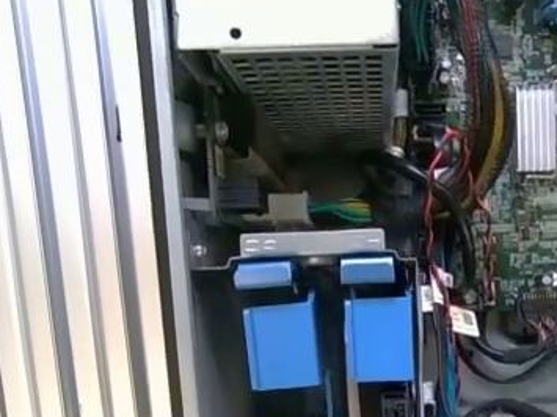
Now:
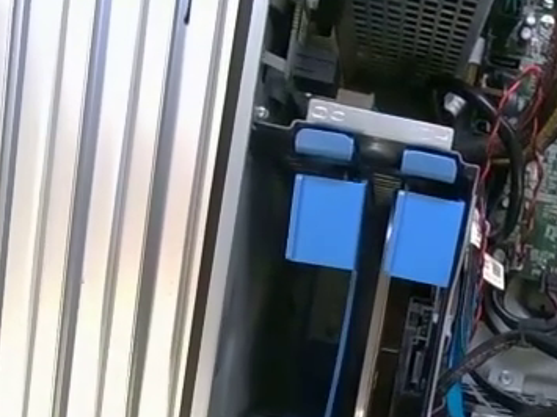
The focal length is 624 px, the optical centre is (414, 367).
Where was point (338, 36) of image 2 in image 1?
[257, 149]
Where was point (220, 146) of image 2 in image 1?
[164, 306]
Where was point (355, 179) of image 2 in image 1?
[302, 294]
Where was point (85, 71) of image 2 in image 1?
[35, 213]
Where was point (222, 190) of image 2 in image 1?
[176, 347]
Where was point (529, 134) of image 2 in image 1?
[466, 186]
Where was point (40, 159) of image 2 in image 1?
[12, 306]
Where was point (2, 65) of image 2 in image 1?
out of view
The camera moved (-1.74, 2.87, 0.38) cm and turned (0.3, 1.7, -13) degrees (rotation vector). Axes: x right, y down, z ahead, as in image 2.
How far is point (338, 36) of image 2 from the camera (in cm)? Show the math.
Match in image 1: (257, 149)
Lens distortion: small
Corrected for the turn = (257, 149) rotated by (-0.3, -1.7, 13) degrees = (291, 119)
Disparity in y = 119 - 36 = 83 px
Pixels from centre = 119 - 367 = -248 px
Depth = (focal length * move down - pixels from centre * move ahead) / disparity = (624 * 2.87 - (-248) * 0.38) / 83 = (1790.88 - (-94.24)) / 83 = 1885.12 / 83 = 22.7 cm
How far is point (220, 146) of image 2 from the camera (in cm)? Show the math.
Match in image 1: (164, 306)
Lens distortion: small
Corrected for the turn = (164, 306) rotated by (-0.3, -1.7, 13) degrees = (163, 251)
Disparity in y = 251 - 146 = 105 px
Pixels from centre = 251 - 367 = -116 px
Depth = (focal length * move down - pixels from centre * move ahead) / disparity = (624 * 2.87 - (-116) * 0.38) / 105 = (1790.88 - (-44.08)) / 105 = 1834.96 / 105 = 17.5 cm
